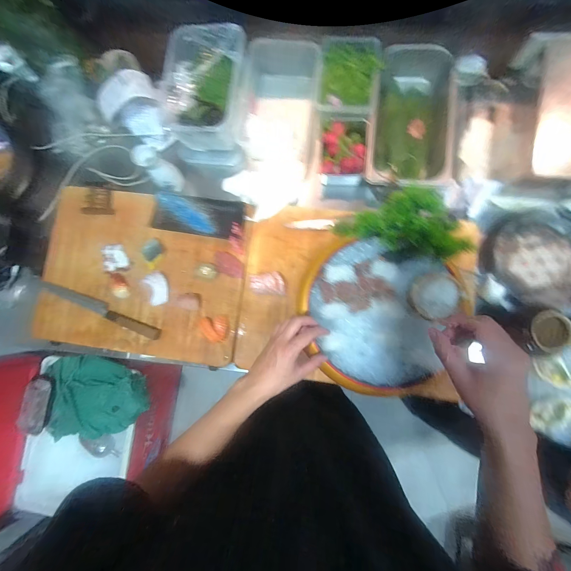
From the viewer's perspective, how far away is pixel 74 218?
0.604m

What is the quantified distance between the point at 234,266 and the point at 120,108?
46.1 cm

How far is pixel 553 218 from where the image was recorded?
53.2 cm

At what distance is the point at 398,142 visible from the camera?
593 mm

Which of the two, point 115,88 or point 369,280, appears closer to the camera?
point 369,280

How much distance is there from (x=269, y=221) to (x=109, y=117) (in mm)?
455

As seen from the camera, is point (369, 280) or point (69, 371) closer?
point (369, 280)

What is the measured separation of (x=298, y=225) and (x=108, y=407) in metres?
1.039

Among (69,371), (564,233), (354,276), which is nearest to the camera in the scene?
(354,276)

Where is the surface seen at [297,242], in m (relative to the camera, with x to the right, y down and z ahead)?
(0.027, -0.097, 0.557)

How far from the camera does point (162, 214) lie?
0.575 meters

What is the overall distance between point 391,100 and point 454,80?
127 mm

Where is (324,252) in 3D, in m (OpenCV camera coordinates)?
(0.087, -0.074, 0.547)

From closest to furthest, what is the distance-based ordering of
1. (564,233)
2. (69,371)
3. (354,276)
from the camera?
1. (354,276)
2. (564,233)
3. (69,371)

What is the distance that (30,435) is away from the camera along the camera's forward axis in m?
0.984

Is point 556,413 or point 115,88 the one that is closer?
point 556,413

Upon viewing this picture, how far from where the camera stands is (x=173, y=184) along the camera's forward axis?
24.18 inches

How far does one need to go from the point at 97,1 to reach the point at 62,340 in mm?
746

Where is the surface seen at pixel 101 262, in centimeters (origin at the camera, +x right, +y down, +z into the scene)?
(-44.4, -5.5, 59.9)

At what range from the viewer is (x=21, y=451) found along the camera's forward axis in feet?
3.345

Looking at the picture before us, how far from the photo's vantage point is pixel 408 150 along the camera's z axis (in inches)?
23.03

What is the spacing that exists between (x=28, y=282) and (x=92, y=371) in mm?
463

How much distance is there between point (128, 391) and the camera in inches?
39.37
